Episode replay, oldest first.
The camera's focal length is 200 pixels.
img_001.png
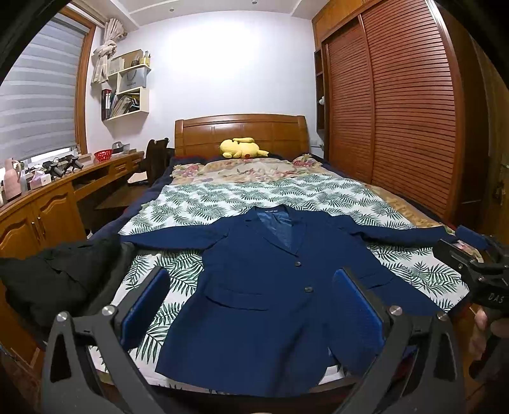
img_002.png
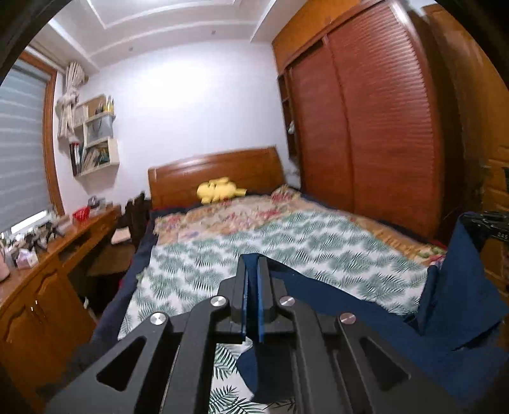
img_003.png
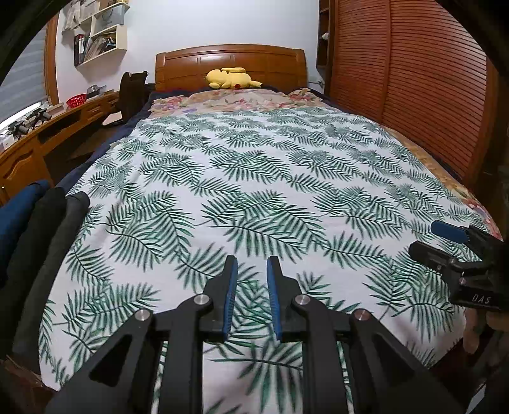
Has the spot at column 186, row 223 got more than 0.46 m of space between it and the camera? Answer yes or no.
no

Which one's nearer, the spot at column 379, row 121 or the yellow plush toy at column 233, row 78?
the spot at column 379, row 121

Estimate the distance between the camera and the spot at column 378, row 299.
0.20 m

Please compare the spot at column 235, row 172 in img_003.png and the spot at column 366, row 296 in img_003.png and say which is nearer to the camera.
the spot at column 366, row 296 in img_003.png

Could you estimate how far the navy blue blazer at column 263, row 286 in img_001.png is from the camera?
0.39 m

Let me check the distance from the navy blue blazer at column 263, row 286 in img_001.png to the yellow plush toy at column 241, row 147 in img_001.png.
1.60 m

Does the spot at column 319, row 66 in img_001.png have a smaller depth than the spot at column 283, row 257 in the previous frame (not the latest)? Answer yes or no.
no

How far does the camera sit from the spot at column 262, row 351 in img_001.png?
0.23 m

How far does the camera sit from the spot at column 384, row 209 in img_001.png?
0.71 m

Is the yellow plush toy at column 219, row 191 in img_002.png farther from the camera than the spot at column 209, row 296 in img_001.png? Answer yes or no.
yes

